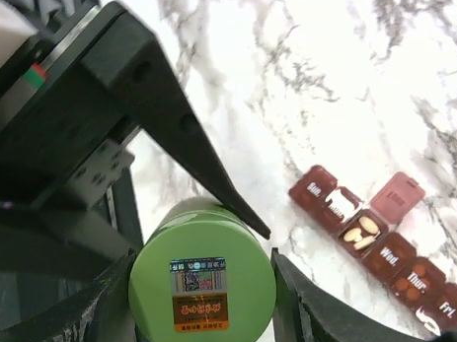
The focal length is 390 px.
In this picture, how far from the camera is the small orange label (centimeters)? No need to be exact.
13

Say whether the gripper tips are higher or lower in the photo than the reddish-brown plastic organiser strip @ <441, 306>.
higher

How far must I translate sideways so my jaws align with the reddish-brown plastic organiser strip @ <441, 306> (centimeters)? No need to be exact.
right 18

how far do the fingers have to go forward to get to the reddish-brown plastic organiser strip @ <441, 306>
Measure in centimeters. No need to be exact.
5

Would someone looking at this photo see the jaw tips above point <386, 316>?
yes

